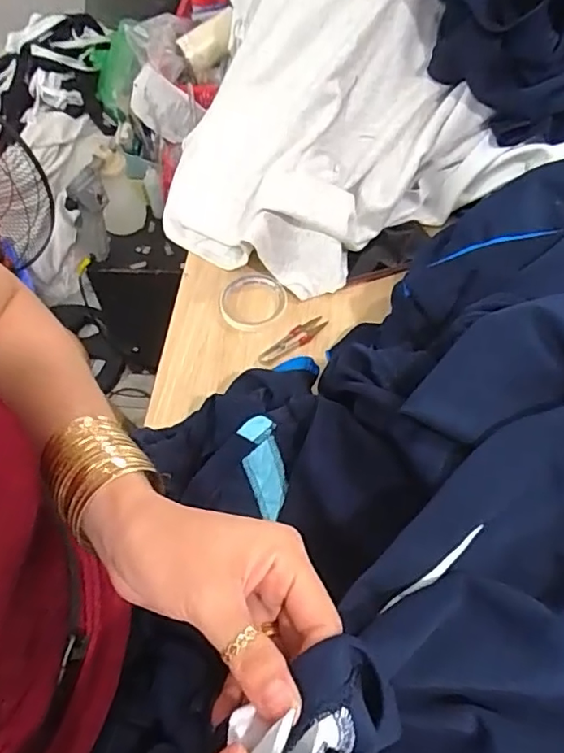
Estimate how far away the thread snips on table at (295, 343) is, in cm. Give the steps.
Edges: (259, 364), (325, 321)
True size ≈ 10.0 cm
Size in pixels = √((325 - 259)² + (364 - 321)²) = 79 px
Focal length ≈ 550 px
Distance from the camera = focal length × true size / size in pixels = 550 × 10.0 / 79 = 69.6 cm
